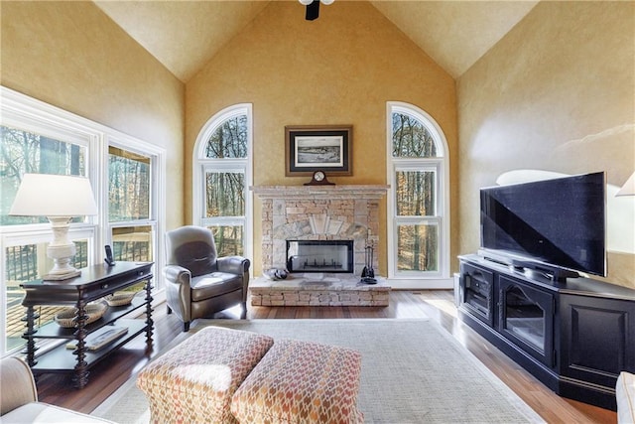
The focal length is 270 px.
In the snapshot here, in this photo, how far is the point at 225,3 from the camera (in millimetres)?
3713

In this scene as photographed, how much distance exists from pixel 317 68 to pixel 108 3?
2.62 meters

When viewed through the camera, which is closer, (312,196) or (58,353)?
(58,353)

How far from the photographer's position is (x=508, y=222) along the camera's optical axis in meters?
2.70

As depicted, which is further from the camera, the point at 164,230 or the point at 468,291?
the point at 164,230

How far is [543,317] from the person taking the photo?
207 centimetres

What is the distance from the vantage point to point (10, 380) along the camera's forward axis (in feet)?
3.67

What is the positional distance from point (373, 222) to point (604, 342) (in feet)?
8.82

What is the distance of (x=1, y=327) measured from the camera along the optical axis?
6.49 feet

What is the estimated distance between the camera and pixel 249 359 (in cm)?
152

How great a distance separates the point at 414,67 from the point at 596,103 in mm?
2645

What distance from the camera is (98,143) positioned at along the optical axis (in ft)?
9.20

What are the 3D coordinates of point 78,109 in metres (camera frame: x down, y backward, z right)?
(-0.96, -2.55, -2.23)

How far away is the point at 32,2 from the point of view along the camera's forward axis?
2107 millimetres

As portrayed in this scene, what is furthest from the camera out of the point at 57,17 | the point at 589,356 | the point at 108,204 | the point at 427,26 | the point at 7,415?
the point at 427,26

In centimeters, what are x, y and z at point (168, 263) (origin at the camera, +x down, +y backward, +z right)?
(61, -322, -176)

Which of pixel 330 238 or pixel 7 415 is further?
pixel 330 238

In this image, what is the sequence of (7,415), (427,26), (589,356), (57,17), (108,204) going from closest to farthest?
(7,415)
(589,356)
(57,17)
(108,204)
(427,26)

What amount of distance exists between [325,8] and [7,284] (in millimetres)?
4991

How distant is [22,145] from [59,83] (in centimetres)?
62

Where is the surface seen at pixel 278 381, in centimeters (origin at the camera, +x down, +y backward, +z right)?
(82, -131, -19)

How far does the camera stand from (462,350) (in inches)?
97.3

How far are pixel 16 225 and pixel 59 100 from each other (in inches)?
43.2
